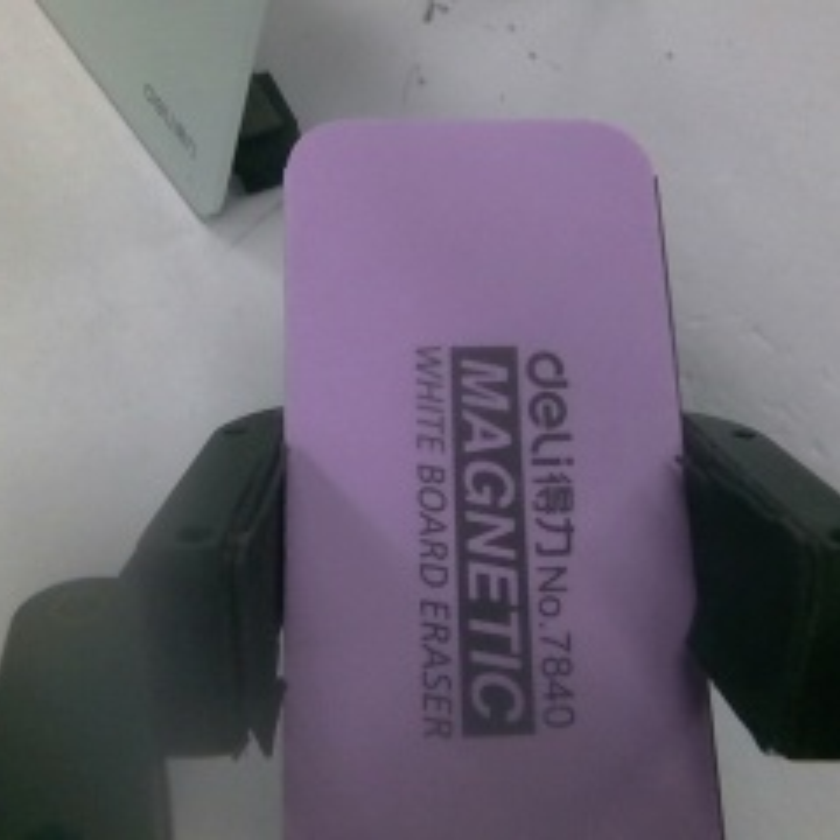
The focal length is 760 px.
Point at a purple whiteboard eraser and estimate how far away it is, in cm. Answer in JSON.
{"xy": [498, 715], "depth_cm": 8.2}
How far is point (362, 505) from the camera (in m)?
0.086
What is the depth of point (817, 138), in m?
0.190
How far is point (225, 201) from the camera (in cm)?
17.5
